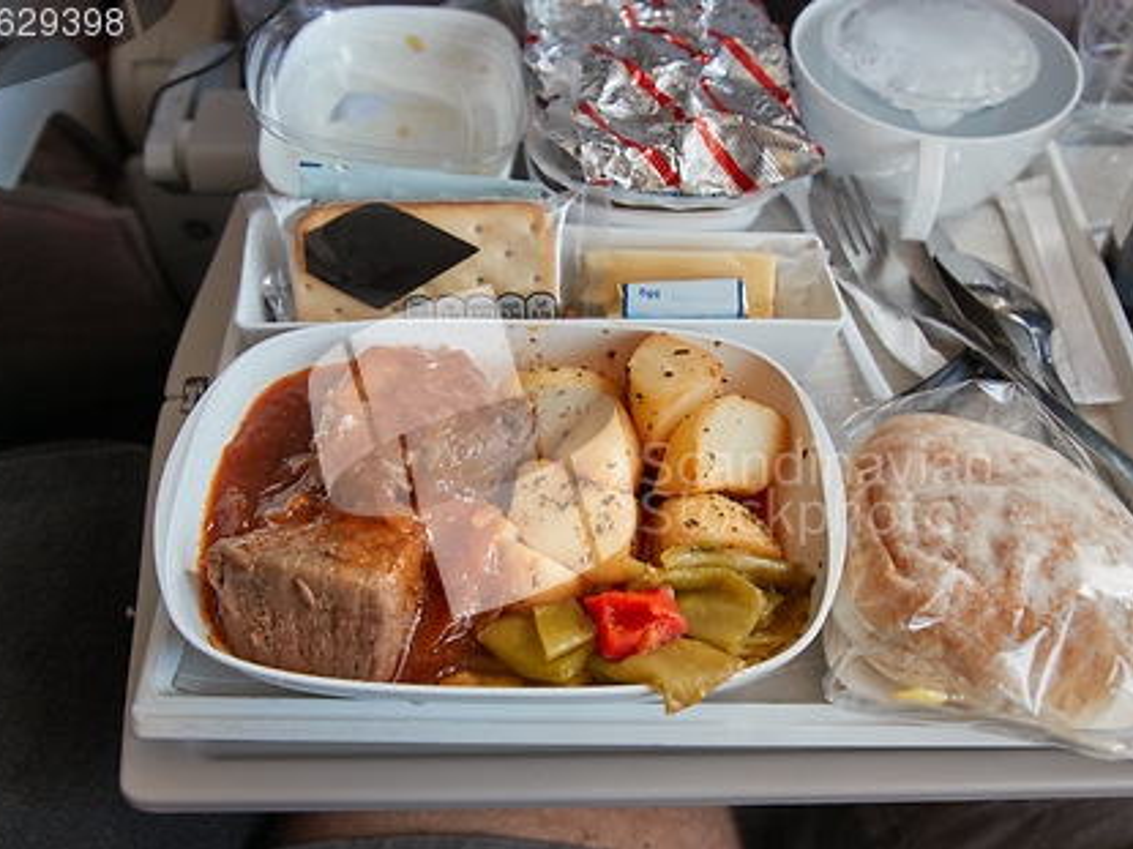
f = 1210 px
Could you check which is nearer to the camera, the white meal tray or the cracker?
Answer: the white meal tray
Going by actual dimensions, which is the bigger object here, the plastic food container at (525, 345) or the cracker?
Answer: the plastic food container
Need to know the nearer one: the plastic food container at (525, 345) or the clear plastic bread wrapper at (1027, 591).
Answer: the clear plastic bread wrapper
